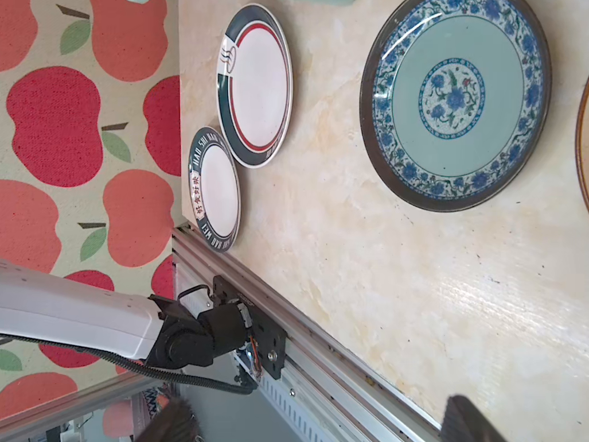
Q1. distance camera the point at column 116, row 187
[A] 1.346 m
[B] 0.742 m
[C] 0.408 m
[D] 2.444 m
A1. B

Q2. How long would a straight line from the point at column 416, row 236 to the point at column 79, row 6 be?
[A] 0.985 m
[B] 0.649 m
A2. B

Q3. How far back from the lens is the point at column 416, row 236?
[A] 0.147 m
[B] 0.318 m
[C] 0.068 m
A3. B

